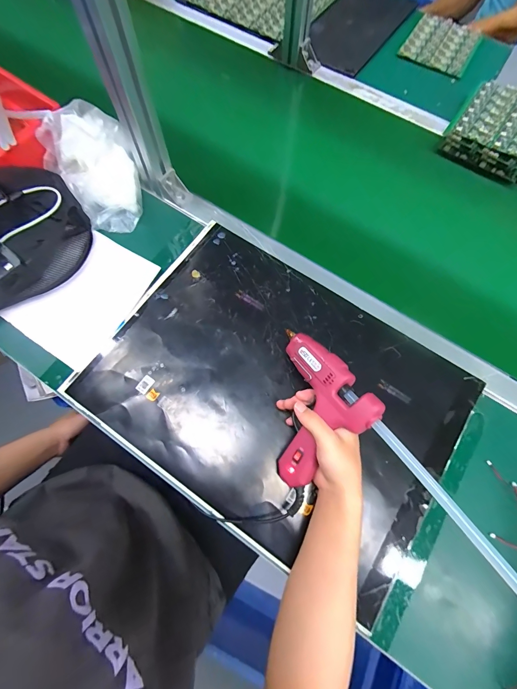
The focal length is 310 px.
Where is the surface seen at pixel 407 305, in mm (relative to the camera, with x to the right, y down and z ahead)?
(513, -136, 1082)

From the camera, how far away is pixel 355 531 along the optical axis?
0.33m

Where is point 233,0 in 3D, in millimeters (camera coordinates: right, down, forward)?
(-58, -806, 733)

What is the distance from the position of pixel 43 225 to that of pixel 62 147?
135mm

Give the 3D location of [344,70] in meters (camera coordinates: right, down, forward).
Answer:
(0.182, -0.579, 0.662)

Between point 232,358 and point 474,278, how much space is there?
2.934ft

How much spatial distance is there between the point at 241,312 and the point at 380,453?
0.932 feet

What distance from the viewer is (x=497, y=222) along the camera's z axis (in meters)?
0.87

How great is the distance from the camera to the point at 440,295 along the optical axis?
3.377 feet

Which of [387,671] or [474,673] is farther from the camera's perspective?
[387,671]

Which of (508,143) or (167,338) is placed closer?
(167,338)

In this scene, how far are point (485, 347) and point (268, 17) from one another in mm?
1067

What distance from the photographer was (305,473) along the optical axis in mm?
369

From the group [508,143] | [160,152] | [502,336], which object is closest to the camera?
[160,152]

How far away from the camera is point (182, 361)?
46.3cm

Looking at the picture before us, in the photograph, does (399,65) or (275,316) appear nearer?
(275,316)

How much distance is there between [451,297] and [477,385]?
2.230ft

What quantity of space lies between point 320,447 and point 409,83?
78.6 cm

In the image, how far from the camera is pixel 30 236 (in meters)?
0.51

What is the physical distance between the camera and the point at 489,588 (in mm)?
379

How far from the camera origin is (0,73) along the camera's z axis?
1.901 feet

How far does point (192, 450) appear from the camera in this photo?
41.8 centimetres

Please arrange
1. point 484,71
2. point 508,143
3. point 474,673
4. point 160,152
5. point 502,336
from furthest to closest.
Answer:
point 502,336 → point 484,71 → point 508,143 → point 160,152 → point 474,673
